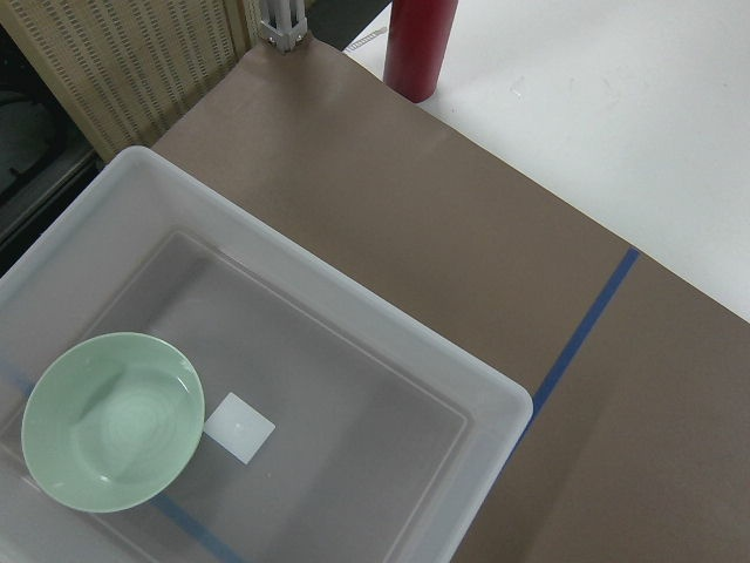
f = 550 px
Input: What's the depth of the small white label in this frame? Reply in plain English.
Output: The picture puts the small white label at a depth of 41.3 centimeters.
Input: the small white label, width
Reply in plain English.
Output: To fit around the small white label, the fingers should spread 4.4 centimeters.
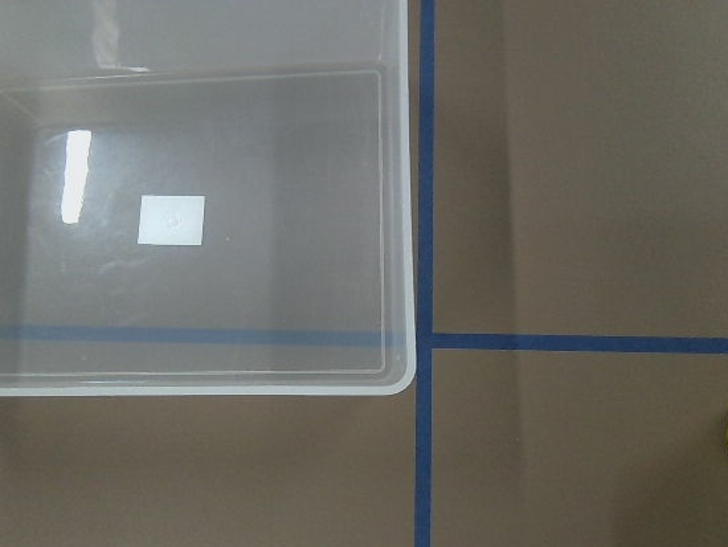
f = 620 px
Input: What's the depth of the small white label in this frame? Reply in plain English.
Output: The picture puts the small white label at a depth of 42.2 centimeters.
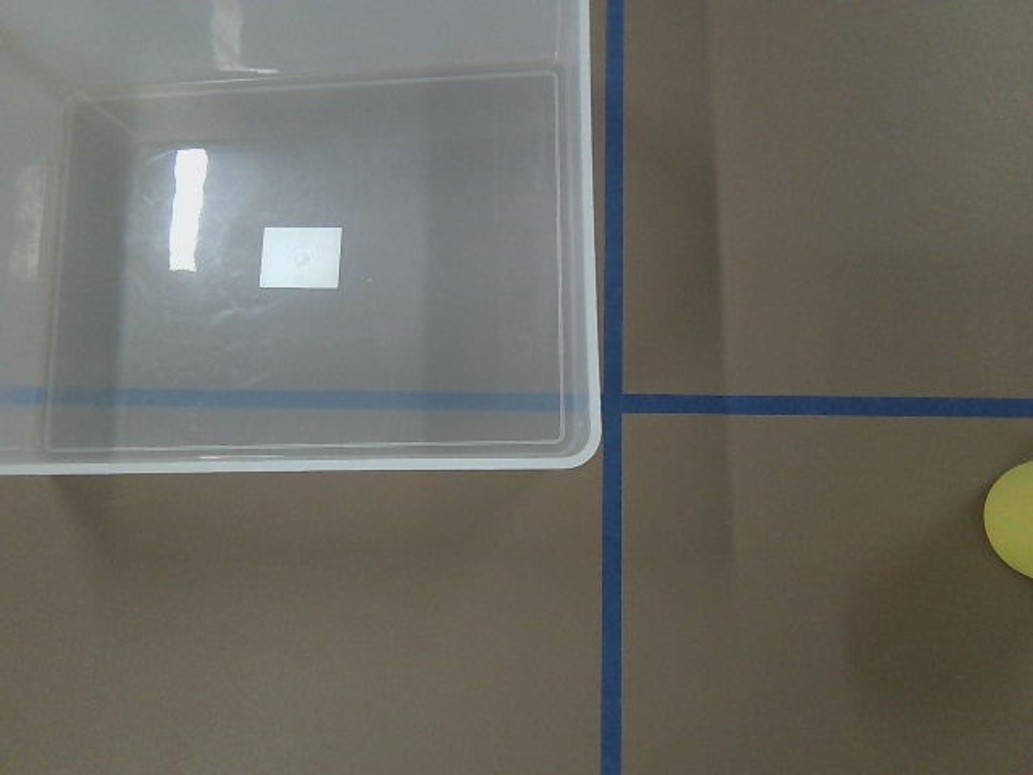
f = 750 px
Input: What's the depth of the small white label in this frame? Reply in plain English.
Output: The picture puts the small white label at a depth of 41.8 centimeters.
